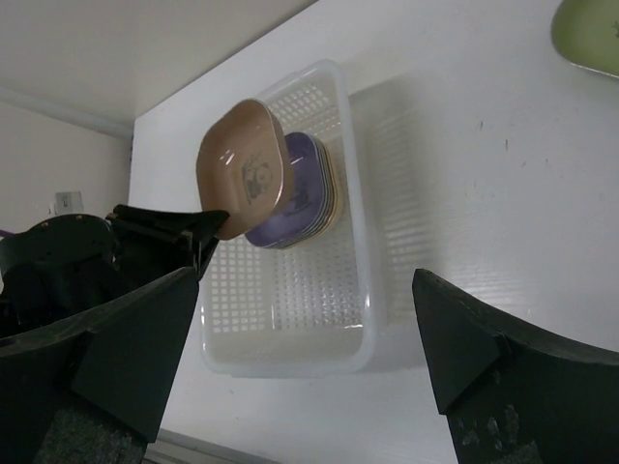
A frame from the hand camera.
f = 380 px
Is the green plate located at [585, 24] left or right of the fingertips from this viewpoint? -> right
For the green plate located at [585, 24], the stationary target, which direction must the brown plate located at [244, 169] be moved horizontally in the image? -> right
To put the brown plate located at [244, 169] at the green plate located at [585, 24], which way in the frame must it move? Answer with up or down. -> up
